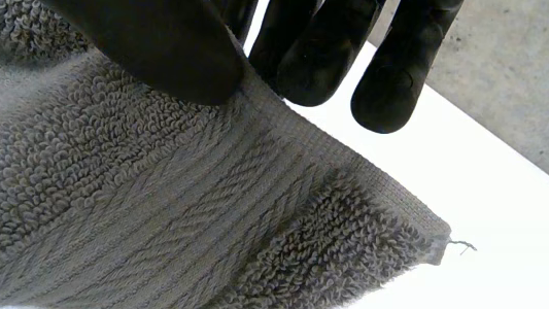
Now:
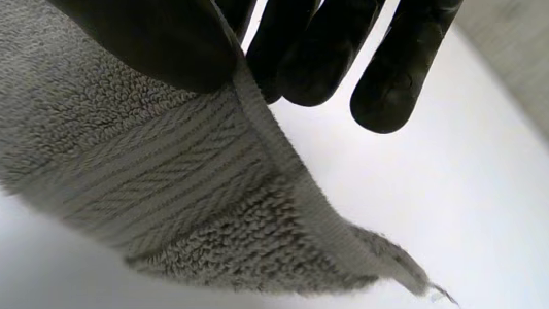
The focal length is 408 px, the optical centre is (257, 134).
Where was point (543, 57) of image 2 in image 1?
[498, 79]
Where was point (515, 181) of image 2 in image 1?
[520, 205]
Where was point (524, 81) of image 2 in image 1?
[488, 106]
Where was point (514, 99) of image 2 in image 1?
[484, 124]
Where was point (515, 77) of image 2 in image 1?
[478, 104]
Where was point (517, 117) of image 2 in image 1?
[494, 141]
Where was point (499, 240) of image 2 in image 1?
[534, 273]
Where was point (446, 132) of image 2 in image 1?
[441, 172]
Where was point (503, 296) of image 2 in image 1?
out of view
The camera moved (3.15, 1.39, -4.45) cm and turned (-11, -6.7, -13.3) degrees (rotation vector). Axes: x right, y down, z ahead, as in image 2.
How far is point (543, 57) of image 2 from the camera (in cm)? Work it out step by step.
Same point in image 1: (498, 79)
Lens distortion: small
Without the rotation = (498, 79) rotated by (11, 6.7, 13.3) degrees = (594, 60)
Disparity in x = 594 − 543 = 51 px
Pixels from centre = 594 − 257 = 337 px
Depth = (focal length × move right − pixels from centre × move ahead) / disparity = (408 × 3.15 − 337 × (-4.45)) / 51 = (1285.2 − (-1499.65)) / 51 = 2784.85 / 51 = 54.6 cm
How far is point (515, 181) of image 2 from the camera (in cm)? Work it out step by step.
Same point in image 1: (520, 205)
Lens distortion: small
Without the rotation = (520, 205) rotated by (11, 6.7, 13.3) degrees = (567, 196)
Disparity in x = 567 − 515 = 52 px
Pixels from centre = 567 − 257 = 310 px
Depth = (focal length × move right − pixels from centre × move ahead) / disparity = (408 × 3.15 − 310 × (-4.45)) / 52 = (1285.2 − (-1379.5)) / 52 = 2664.7 / 52 = 51.2 cm
